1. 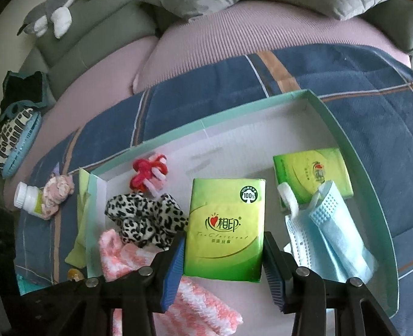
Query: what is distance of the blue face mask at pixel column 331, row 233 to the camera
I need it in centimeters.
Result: 9.7 cm
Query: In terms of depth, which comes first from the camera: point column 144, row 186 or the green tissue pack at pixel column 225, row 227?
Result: the green tissue pack at pixel column 225, row 227
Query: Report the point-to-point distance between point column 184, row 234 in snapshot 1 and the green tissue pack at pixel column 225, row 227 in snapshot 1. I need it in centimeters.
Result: 2.7 cm
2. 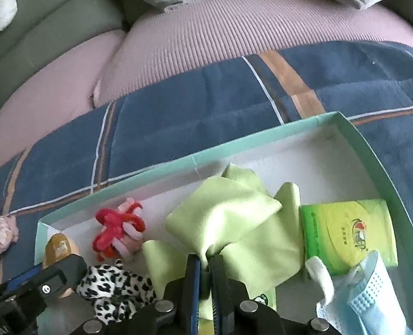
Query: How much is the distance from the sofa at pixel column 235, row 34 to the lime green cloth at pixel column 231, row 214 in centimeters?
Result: 33.0 cm
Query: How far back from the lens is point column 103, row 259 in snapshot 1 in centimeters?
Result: 12.2 cm
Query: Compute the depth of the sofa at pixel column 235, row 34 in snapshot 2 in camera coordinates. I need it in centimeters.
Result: 33.8 cm
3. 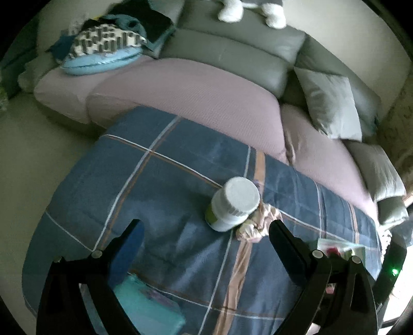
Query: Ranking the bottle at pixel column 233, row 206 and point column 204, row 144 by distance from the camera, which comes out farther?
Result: point column 204, row 144
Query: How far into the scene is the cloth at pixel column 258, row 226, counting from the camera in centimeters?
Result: 23.9 cm
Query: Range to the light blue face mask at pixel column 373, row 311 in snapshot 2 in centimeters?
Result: 7.4 cm
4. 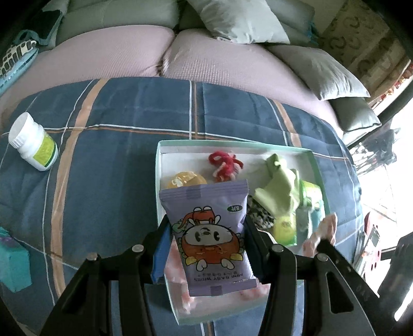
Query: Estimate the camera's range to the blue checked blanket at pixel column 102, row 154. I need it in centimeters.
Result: 19.7 cm
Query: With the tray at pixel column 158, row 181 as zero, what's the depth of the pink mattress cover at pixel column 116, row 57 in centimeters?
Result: 11.7 cm
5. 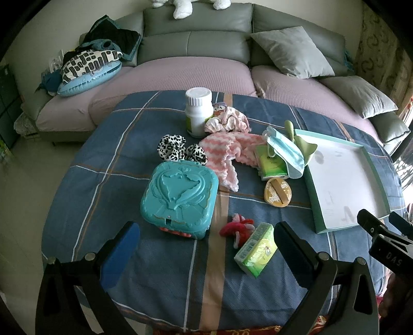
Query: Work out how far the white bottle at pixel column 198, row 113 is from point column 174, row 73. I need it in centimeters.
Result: 47.2 cm
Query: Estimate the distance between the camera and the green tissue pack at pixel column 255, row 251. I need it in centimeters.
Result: 16.8 cm
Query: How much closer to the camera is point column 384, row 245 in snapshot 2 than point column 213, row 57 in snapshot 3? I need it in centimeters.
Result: 57.5 cm
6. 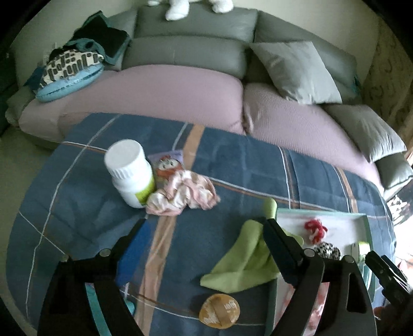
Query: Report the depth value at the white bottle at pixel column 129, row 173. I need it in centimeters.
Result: 16.8 cm
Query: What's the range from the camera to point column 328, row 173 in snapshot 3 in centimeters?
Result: 44.9 cm
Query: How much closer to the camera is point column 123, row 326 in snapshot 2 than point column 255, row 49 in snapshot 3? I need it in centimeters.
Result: 57.9 cm
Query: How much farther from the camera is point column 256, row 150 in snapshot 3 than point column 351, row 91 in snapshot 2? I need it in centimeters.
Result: 19.7 cm
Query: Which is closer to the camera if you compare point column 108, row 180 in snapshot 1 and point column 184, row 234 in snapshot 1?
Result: point column 184, row 234 in snapshot 1
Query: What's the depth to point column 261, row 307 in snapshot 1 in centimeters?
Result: 12.0 cm
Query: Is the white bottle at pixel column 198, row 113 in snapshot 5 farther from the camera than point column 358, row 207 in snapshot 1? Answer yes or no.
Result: yes
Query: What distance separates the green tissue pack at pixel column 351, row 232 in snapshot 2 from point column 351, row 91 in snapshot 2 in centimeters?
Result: 16.2 cm
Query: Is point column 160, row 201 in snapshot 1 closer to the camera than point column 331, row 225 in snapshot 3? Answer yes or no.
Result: yes
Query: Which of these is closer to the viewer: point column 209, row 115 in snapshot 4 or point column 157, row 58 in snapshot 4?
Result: point column 209, row 115 in snapshot 4
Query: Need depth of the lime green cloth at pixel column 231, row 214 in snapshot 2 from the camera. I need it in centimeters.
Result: 12.6 cm
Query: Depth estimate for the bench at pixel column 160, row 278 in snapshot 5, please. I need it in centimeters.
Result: 18.2 cm
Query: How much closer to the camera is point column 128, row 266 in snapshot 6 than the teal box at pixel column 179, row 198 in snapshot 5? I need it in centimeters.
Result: 9.5 cm
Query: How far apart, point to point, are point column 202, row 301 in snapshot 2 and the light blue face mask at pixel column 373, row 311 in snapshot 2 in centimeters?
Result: 9.1 cm
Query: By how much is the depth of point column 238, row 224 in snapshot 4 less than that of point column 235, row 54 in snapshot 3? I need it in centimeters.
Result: 55.4 cm
